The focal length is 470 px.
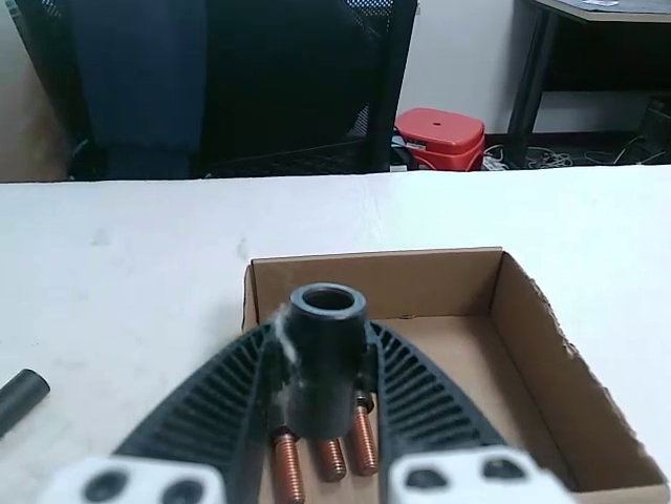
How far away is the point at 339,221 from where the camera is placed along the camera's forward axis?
38.7 centimetres

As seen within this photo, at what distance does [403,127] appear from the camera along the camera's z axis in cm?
126.3

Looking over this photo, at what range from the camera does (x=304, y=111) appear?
596 millimetres

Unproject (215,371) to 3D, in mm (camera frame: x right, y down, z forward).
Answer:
(-29, 27, 107)

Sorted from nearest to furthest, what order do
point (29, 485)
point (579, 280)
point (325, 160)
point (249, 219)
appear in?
point (29, 485)
point (579, 280)
point (249, 219)
point (325, 160)

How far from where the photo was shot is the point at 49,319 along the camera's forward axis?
29.1cm

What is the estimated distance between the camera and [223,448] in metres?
0.085

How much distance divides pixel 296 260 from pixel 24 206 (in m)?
0.289

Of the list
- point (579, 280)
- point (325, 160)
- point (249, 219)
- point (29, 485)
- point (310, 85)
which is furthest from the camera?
point (325, 160)

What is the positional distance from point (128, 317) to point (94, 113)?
9.94 inches

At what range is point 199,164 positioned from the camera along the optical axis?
19.55 inches

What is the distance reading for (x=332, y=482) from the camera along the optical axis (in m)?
0.208

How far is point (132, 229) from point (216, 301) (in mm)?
121

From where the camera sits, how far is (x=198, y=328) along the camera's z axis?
286mm

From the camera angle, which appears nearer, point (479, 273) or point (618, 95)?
point (479, 273)

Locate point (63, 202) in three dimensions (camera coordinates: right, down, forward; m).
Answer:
(-0.244, -0.043, 0.410)

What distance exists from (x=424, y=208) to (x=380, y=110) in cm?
27.1

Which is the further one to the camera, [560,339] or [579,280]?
[579,280]

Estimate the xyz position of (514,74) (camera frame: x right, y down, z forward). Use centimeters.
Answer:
(61.8, -65.3, 174.3)

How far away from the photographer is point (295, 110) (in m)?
0.589

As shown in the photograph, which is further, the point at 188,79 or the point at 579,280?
the point at 188,79

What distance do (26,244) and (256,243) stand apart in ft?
0.566

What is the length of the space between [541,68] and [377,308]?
63.33 inches
